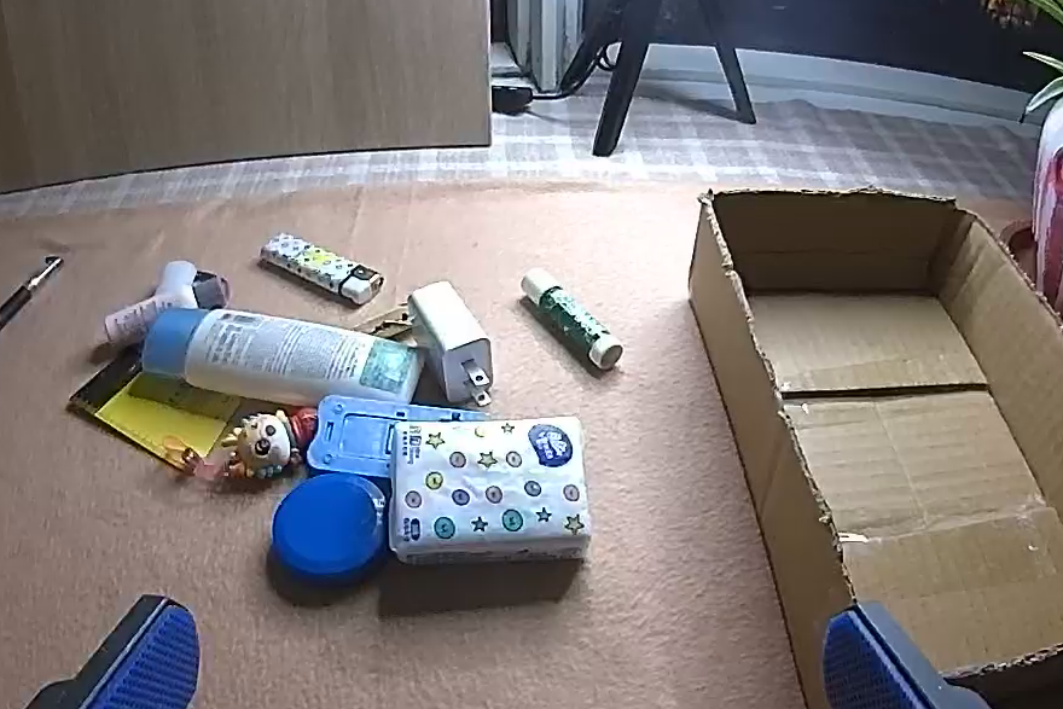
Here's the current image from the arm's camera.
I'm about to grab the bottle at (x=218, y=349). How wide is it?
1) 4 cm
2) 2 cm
1
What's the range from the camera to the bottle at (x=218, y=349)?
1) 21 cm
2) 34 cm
2
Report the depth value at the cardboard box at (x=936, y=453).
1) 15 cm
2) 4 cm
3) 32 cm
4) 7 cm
3
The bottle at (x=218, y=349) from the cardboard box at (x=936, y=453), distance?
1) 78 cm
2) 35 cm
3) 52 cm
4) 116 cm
2
